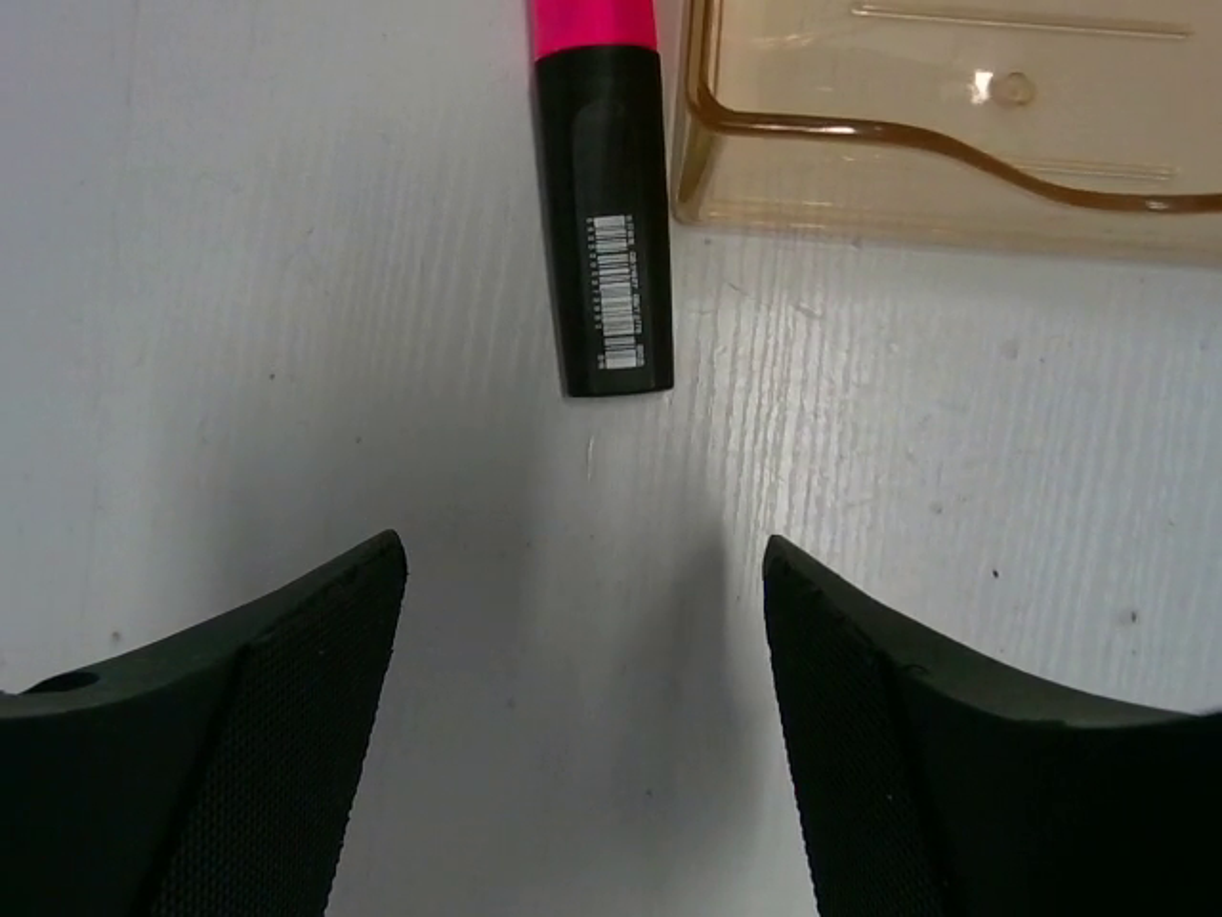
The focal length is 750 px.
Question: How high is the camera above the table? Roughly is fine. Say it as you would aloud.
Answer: seven inches

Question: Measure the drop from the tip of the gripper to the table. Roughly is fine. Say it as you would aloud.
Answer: one inch

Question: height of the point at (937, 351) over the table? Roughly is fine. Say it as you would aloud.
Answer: zero inches

